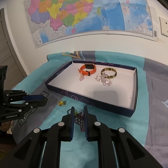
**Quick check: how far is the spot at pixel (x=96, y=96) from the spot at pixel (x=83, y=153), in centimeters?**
15.1 cm

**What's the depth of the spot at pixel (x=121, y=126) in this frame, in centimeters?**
13.8 cm

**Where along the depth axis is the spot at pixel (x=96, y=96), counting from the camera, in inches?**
8.6 in

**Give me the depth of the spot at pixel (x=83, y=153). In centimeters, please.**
10.9 cm

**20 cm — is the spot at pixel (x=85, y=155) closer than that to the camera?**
Yes

